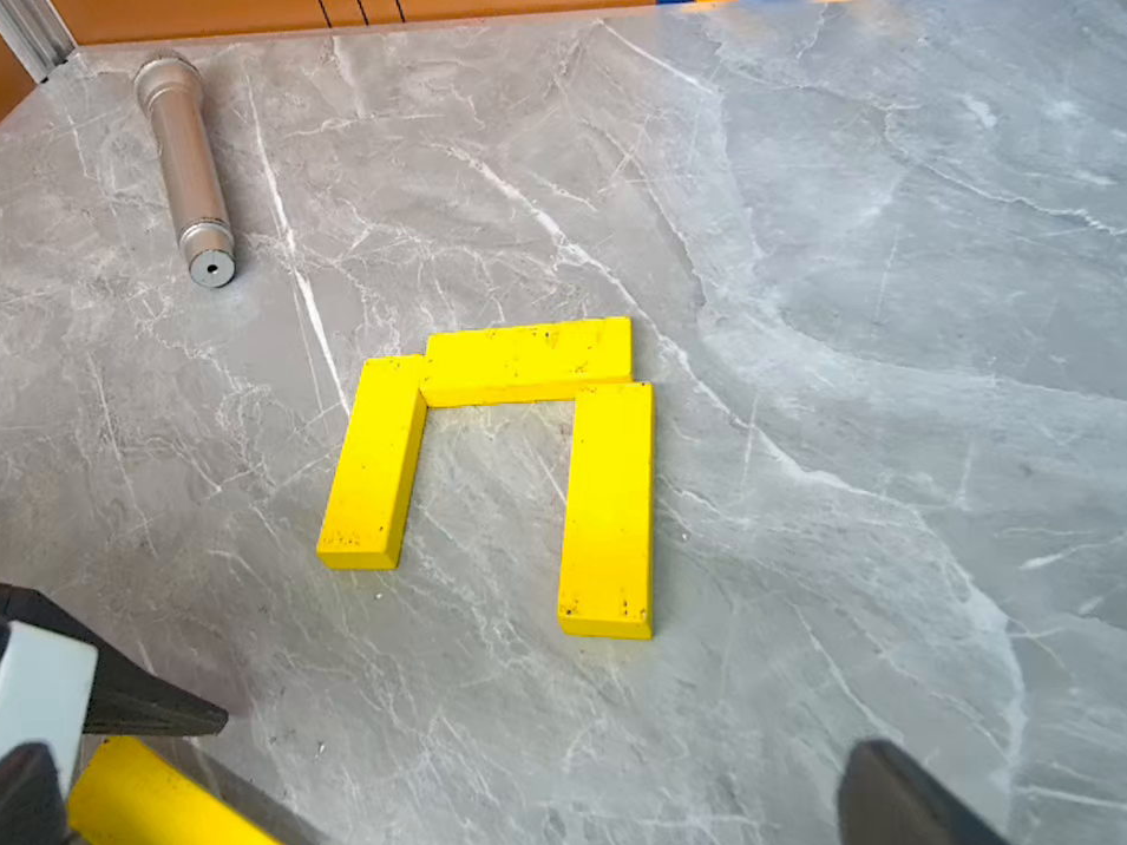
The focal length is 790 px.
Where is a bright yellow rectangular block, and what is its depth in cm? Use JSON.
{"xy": [611, 450], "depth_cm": 29.6}
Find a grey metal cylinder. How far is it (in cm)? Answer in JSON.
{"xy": [163, 80], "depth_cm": 55.6}
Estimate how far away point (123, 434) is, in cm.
40.0
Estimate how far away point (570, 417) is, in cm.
32.8
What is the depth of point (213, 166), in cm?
49.7
